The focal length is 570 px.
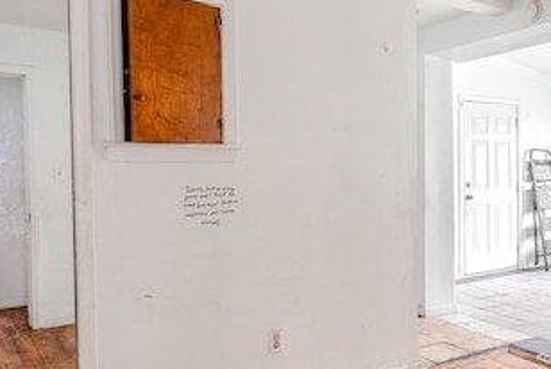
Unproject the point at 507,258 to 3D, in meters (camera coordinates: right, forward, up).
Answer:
(2.80, 6.42, -0.90)

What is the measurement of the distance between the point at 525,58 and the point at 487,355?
12.9 feet

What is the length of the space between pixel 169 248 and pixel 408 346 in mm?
1553

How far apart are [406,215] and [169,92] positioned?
152cm

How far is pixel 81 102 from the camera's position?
2.56 meters

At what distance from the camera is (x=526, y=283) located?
18.8 ft

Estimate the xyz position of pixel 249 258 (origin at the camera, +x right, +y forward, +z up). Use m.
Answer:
(-0.11, 2.86, -0.37)

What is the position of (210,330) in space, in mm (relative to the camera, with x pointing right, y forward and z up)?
(-289, 2762, -691)

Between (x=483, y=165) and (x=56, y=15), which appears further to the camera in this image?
(x=483, y=165)

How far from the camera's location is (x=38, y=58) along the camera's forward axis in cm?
255

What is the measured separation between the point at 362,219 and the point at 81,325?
147 cm

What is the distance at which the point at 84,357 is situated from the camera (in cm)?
256

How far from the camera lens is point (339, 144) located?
309 centimetres

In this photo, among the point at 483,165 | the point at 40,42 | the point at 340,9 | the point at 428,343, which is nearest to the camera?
the point at 40,42

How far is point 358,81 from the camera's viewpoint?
124 inches

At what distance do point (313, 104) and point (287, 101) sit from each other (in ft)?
0.52

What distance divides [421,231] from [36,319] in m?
2.96

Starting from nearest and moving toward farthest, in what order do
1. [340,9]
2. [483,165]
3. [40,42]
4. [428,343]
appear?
1. [40,42]
2. [340,9]
3. [428,343]
4. [483,165]

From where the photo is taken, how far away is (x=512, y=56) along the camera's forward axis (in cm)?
614

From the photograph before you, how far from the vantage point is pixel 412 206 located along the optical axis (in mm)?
3327

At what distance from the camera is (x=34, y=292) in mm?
2607

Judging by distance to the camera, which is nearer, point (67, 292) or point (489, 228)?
point (67, 292)

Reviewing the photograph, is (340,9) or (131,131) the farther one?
(340,9)
